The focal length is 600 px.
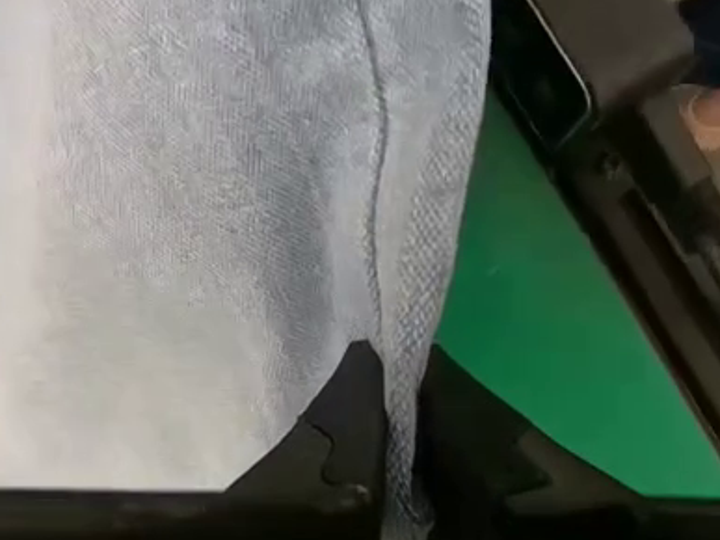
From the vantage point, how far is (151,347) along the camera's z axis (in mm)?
172

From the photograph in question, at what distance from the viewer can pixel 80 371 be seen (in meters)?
0.18

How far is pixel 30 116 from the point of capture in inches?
7.01

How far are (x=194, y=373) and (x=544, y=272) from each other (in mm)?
111

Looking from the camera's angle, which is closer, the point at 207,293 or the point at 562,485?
the point at 562,485

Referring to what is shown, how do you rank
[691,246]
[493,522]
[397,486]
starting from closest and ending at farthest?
[493,522] → [397,486] → [691,246]

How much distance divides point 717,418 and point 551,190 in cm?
8.1

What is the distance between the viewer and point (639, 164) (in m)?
0.16

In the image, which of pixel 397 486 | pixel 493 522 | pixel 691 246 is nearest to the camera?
pixel 493 522

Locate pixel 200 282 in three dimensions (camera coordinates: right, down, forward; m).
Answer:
(-0.045, 0.003, 0.165)

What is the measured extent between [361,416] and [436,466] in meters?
0.01

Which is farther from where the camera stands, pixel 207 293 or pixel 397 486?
pixel 207 293

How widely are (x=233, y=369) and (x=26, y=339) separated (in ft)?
0.24

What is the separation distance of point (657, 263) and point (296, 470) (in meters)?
0.15

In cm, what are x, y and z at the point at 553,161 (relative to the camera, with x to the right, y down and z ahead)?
(5.9, -3.4, 19.0)

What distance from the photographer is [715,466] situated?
17.9 centimetres

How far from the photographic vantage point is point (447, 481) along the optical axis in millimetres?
75

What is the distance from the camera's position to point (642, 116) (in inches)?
5.72

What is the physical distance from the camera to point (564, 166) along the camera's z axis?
0.619 feet

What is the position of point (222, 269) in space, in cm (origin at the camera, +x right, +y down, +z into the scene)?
(-3.8, 0.0, 16.3)

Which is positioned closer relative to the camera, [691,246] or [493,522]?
[493,522]

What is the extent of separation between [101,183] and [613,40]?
140 mm

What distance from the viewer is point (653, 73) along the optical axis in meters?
0.14
